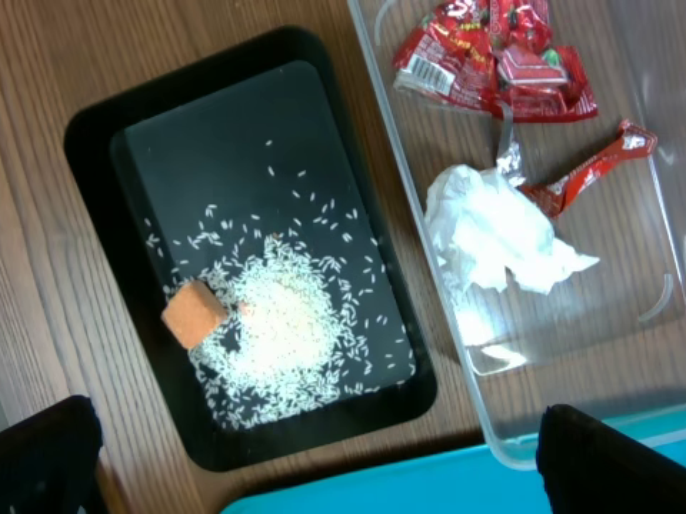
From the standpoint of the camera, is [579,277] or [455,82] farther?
[579,277]

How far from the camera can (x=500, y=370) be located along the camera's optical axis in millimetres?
349

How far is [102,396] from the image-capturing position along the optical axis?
36.6 centimetres

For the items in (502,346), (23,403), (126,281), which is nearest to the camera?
(126,281)

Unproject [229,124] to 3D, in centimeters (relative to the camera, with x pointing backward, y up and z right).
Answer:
(-32.9, 9.5, -8.2)

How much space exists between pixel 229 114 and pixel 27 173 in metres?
0.17

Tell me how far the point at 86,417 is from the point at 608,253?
343mm

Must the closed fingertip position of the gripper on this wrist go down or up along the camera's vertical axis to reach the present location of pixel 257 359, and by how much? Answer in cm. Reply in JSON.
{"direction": "down", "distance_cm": 4.4}

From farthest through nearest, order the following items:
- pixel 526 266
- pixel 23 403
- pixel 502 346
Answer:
pixel 23 403 → pixel 502 346 → pixel 526 266

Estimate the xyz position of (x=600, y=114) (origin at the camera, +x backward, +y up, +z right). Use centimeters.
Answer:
(-32.1, 9.6, 17.4)

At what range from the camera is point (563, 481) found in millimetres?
88

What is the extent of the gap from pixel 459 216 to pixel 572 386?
17.8cm

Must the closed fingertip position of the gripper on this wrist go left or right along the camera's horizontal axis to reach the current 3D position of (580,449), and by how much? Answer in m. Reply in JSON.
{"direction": "right", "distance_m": 0.047}

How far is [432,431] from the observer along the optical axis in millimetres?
359

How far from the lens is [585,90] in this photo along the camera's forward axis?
0.29m

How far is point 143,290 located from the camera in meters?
0.33

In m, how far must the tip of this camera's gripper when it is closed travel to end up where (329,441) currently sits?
0.25

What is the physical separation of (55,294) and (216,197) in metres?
0.15

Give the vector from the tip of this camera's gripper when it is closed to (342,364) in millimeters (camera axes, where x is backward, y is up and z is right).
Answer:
(-256, -47, 5)

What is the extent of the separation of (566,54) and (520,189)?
0.09 meters

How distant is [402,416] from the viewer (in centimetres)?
32.4

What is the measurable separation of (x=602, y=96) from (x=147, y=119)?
31.6 centimetres

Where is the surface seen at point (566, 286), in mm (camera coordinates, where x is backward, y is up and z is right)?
(-339, -21, 159)

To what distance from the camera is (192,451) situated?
1.074 feet

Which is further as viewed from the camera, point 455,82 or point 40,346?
point 40,346

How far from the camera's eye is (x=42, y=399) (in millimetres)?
368

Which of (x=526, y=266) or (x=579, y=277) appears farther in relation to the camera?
(x=579, y=277)
